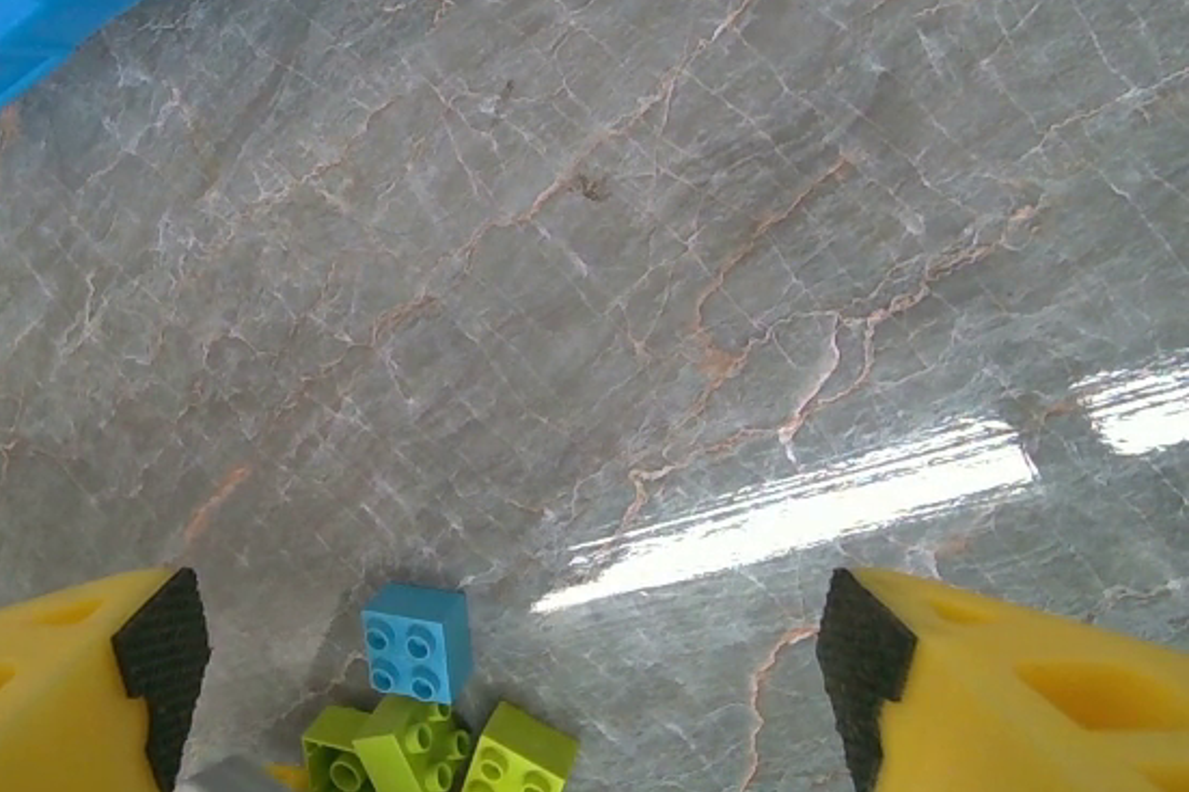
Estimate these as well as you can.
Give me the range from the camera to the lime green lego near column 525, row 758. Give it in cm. 28.3 cm
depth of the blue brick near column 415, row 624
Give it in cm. 28.6 cm
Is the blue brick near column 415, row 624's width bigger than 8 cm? no
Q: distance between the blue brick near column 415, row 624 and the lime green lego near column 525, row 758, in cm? 5.8 cm
